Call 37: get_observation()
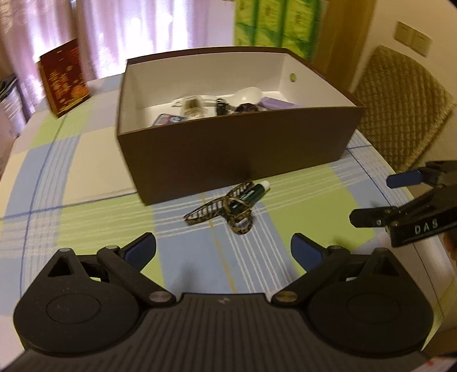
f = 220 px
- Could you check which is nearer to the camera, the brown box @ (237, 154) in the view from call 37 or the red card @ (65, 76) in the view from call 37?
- the brown box
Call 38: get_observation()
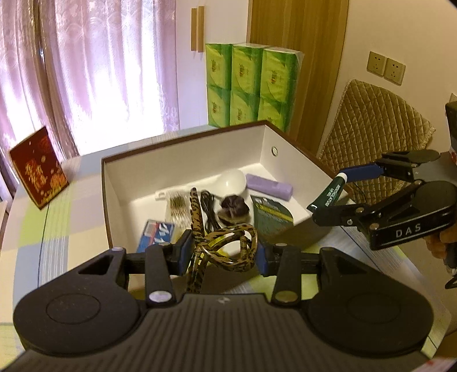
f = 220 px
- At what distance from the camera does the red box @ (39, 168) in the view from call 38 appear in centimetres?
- approx. 32.3 centimetres
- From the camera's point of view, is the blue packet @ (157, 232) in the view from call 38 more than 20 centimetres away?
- yep
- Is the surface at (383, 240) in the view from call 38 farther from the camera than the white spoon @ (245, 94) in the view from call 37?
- nope
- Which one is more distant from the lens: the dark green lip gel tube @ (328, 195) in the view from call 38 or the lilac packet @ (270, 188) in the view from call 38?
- the lilac packet
